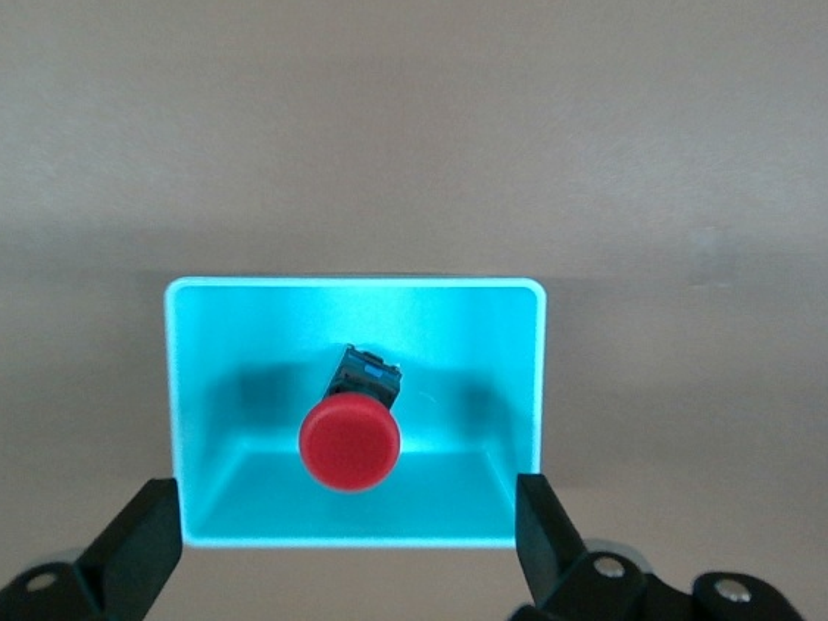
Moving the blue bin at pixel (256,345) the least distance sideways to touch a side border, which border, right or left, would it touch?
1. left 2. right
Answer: 1.
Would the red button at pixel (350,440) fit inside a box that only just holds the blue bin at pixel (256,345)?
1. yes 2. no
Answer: 1.
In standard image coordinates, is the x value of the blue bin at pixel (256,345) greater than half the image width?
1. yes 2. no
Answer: 2.
